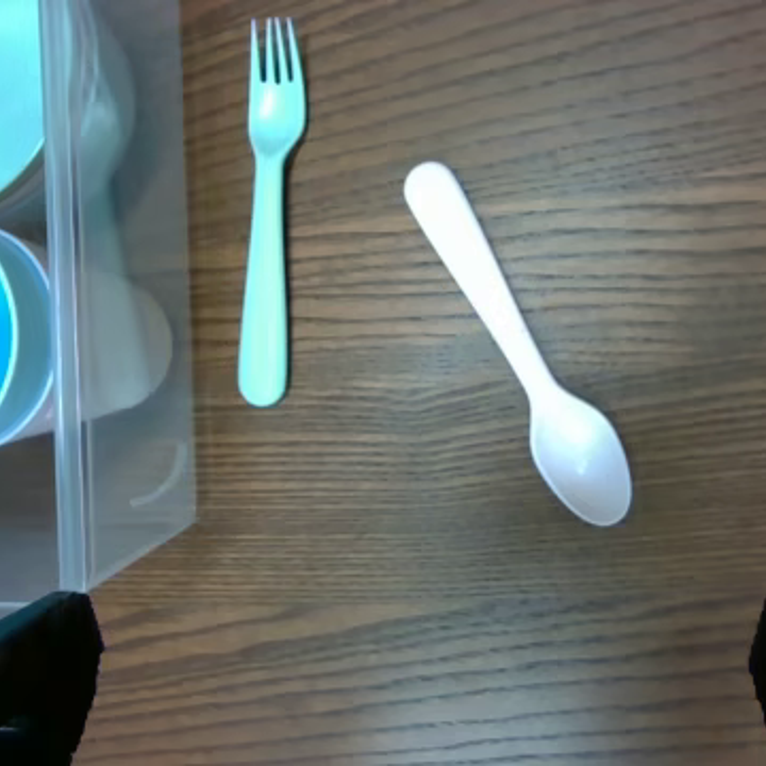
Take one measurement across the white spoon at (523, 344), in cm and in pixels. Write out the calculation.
Physical span ~ 15.8 cm
Opposite edges: (432, 162), (612, 521)
Span in the image = sqrt((612 - 432)**2 + (521 - 162)**2) = 402 px
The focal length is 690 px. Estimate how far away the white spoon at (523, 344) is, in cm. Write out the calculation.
Distance from the camera = focal length * physical span / span in the image = 690 * 15.8 / 402 = 27.1 cm
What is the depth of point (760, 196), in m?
0.261
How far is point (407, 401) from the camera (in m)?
0.290
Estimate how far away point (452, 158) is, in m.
0.283
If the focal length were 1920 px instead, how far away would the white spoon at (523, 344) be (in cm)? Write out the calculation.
Distance from the camera = focal length * physical span / span in the image = 1920 * 15.8 / 402 = 75.5 cm
